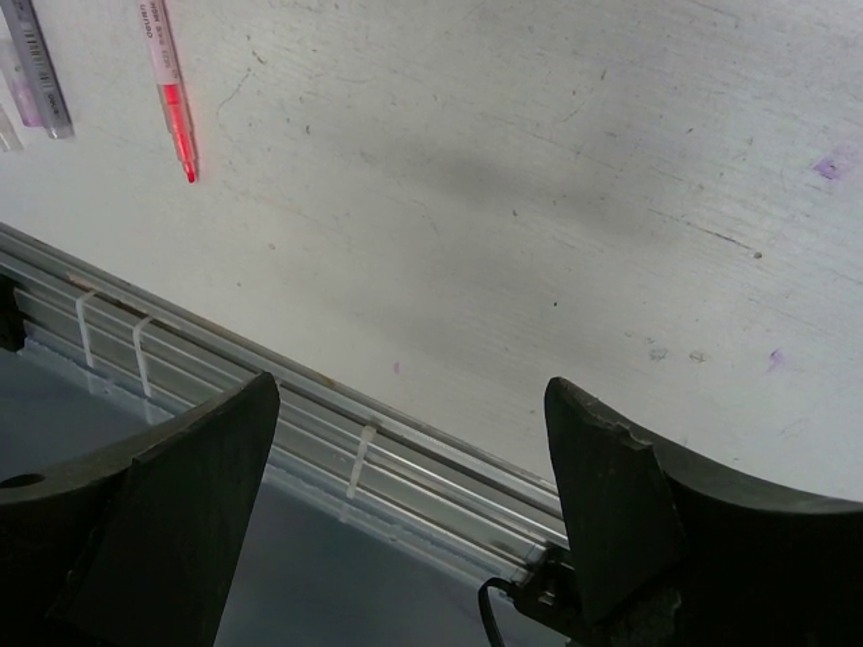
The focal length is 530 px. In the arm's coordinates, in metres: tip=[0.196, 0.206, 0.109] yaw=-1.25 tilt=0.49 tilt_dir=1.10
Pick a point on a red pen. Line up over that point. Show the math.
Red pen: pixel (154, 19)
Where the gripper would land: (499, 260)
Gap right in the image ≈ -0.148 m
Gap up in the image ≈ 0.089 m
Image right, in the arm's axes = (cos(yaw), sin(yaw)) = (cos(-1.25), sin(-1.25)) = (0.315, -0.949)
Image up, in the arm's axes = (-sin(yaw), cos(yaw)) = (0.949, 0.315)
Move = gap right × image right + gap up × image up = -0.148 × (0.315, -0.949) + 0.089 × (0.949, 0.315) = (0.038, 0.168) m
Target = tip + move = (0.196, 0.206) + (0.038, 0.168) = (0.234, 0.374) m
Distance to move = √(0.038² + 0.168²) = 0.172 m
Lined up before moving (within 0.02 m)? 0.172 ≥ 0.02, so no
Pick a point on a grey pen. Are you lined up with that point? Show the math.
Grey pen: pixel (24, 26)
Where the gripper would land: (499, 260)
Gap right in the image ≈ -0.226 m
Gap up in the image ≈ 0.085 m
Image right, in the arm's axes = (cos(yaw), sin(yaw)) = (cos(-1.25), sin(-1.25)) = (0.315, -0.949)
Image up, in the arm's axes = (-sin(yaw), cos(yaw)) = (0.949, 0.315)
Move = gap right × image right + gap up × image up = -0.226 × (0.315, -0.949) + 0.085 × (0.949, 0.315) = (0.009, 0.241) m
Target = tip + move = (0.196, 0.206) + (0.009, 0.241) = (0.205, 0.447) m
Distance to move = √(0.009² + 0.241²) = 0.241 m
Lined up (within 0.02 m)? 0.241 ≥ 0.02, so no
